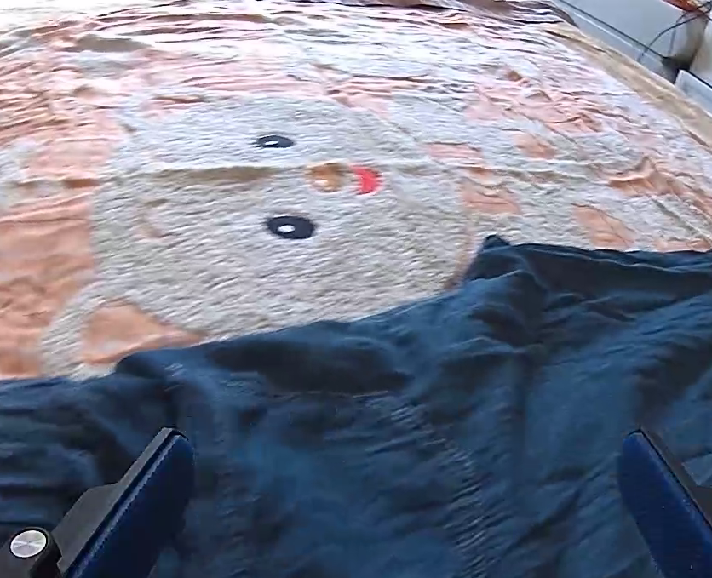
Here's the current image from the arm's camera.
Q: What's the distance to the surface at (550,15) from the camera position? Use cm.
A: 96 centimeters
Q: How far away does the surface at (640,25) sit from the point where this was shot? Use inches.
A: 56 inches
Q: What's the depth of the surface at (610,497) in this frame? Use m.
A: 0.19 meters
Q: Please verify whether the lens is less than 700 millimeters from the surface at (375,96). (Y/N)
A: Y
